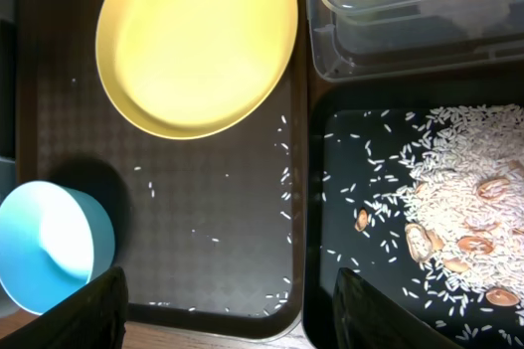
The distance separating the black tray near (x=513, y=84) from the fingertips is 9.8in.
